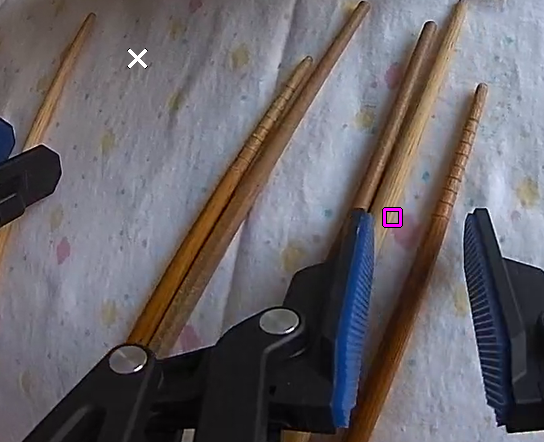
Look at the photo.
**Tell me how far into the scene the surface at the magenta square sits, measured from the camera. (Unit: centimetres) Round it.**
14 centimeters

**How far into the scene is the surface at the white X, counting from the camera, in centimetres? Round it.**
18 centimeters

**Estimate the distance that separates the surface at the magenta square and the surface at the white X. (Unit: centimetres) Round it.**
11 centimeters

